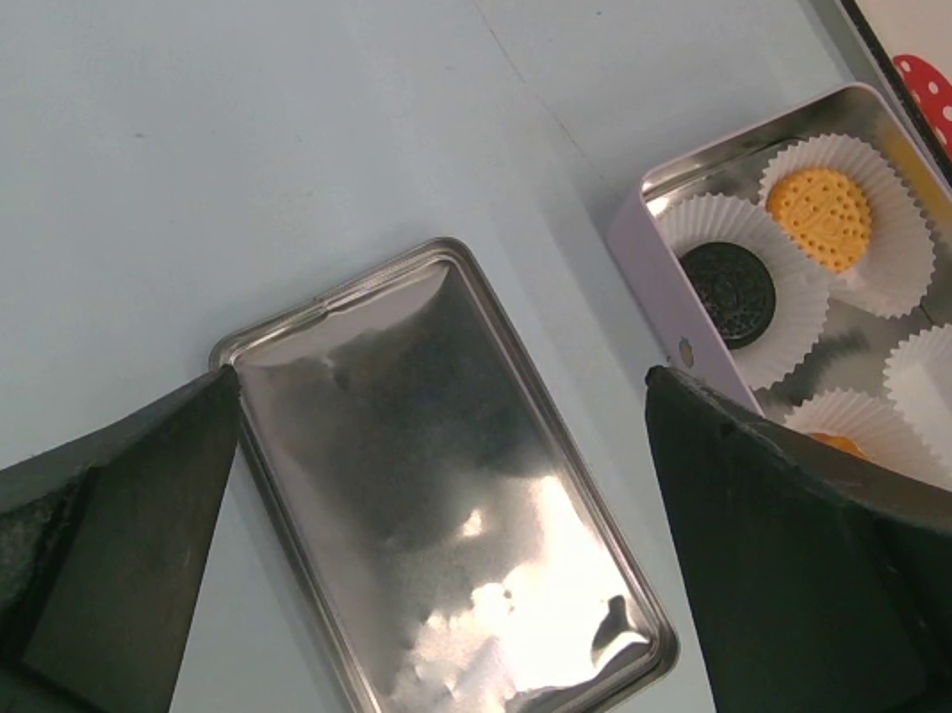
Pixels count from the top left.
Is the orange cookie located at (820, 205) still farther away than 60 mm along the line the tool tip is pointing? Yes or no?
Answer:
yes
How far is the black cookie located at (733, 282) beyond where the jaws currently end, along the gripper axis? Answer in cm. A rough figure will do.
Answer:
11 cm
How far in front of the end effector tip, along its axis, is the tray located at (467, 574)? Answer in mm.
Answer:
9 mm
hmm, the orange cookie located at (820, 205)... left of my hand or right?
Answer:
right
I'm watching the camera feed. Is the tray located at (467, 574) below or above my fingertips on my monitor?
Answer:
below
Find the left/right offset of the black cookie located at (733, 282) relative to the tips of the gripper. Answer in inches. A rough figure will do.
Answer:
right by 5 in
